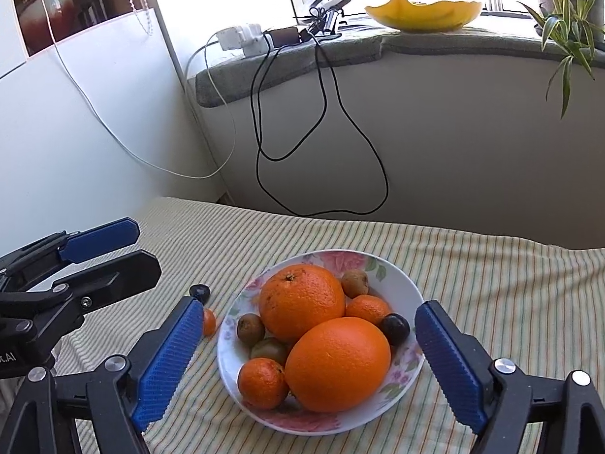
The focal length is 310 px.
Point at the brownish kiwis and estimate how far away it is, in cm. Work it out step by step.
Position in the image: (251, 327)
Edge pixels: (240, 316), (258, 341)
Size in the image = √((258 - 240)² + (341 - 316)²) = 31 px
Actual size ≈ 2.6 cm
Depth = focal length × actual size / size in the image = 310 × 2.6 / 31 = 26.0 cm
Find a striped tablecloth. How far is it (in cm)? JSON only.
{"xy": [502, 284], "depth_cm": 24.1}
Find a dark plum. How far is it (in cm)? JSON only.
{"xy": [395, 329], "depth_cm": 21.2}
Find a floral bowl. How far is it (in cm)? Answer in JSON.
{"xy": [397, 277], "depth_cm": 25.8}
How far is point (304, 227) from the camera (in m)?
0.391
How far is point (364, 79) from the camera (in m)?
0.432
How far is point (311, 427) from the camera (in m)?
0.175
